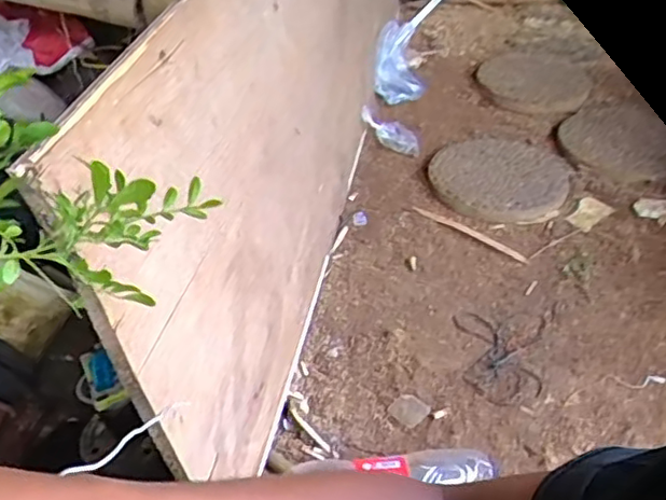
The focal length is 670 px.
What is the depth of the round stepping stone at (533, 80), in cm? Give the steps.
Edge pixels: (475, 78), (592, 85)
Real size ≈ 28.6 cm
Apparent size = √((592 − 475)² + (85 − 78)²) = 117 px
Depth = focal length × real size ÷ apparent size = 670 × 28.6 ÷ 117 = 163.8 cm
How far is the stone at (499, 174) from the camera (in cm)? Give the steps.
Edge pixels: (426, 177), (571, 177)
Real size ≈ 30.1 cm
Apparent size = 571 − 426 = 145 px
Depth = focal length × real size ÷ apparent size = 670 × 30.1 ÷ 145 = 139.1 cm
